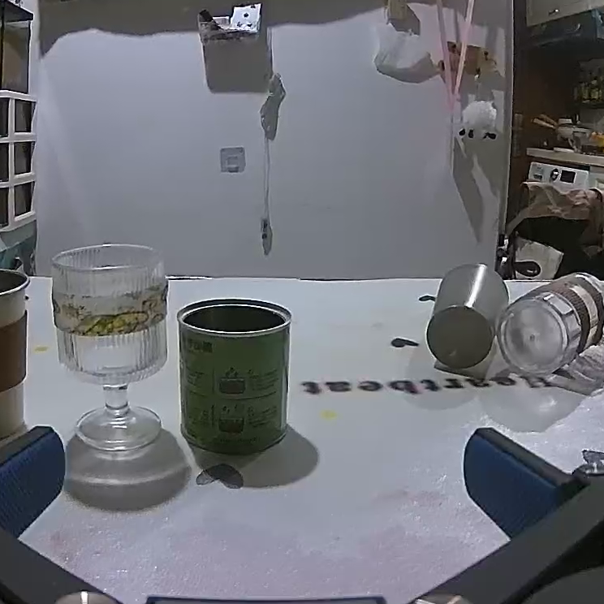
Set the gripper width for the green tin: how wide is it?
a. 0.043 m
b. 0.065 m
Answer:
b.
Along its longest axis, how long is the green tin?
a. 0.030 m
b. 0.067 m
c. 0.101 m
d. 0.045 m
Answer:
c.
